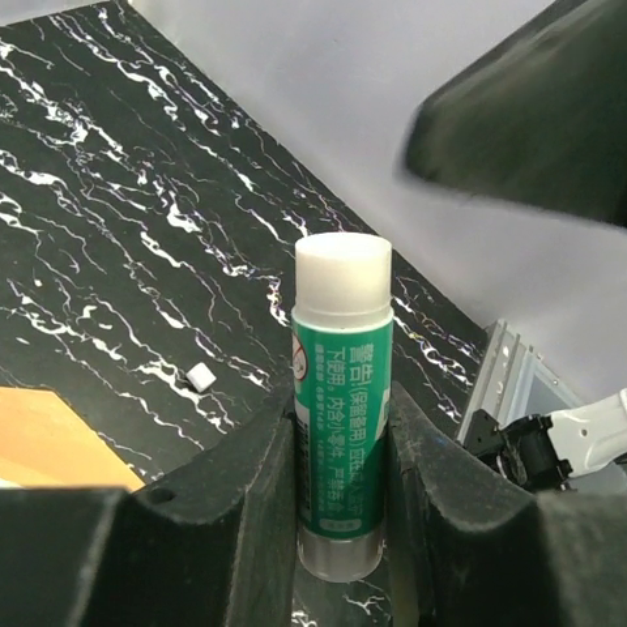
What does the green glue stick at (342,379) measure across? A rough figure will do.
about 18 mm
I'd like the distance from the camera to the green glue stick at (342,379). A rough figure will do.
about 105 mm
